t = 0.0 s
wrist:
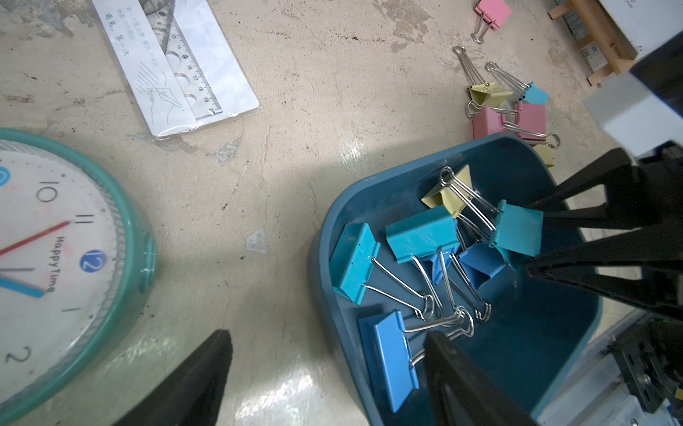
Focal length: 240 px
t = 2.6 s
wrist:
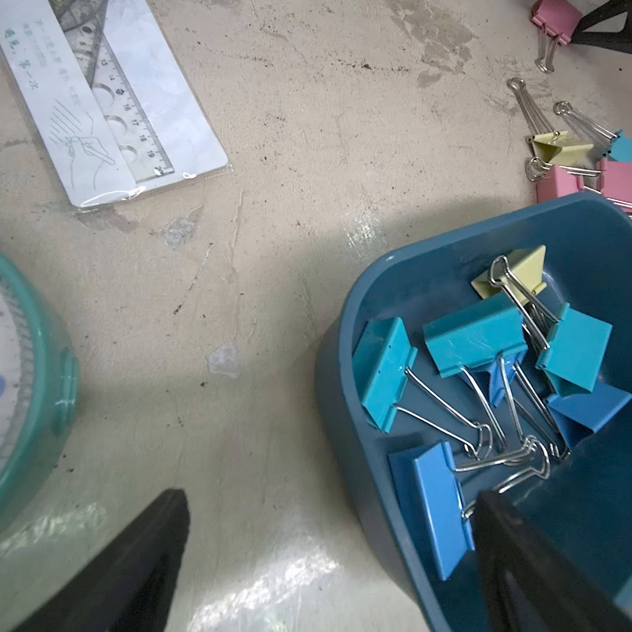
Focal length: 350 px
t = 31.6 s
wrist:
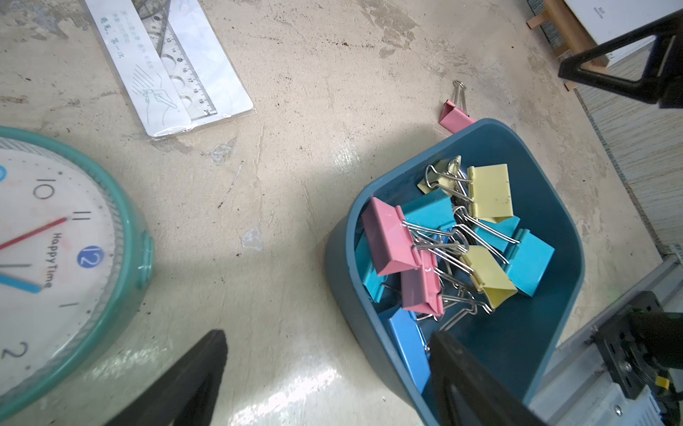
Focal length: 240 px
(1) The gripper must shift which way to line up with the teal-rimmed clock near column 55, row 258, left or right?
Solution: left
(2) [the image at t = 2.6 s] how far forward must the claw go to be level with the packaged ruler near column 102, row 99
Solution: 139 millimeters
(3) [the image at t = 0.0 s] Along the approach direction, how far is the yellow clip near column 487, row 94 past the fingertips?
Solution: 279 millimeters
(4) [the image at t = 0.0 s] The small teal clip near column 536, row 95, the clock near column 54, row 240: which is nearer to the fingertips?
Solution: the clock
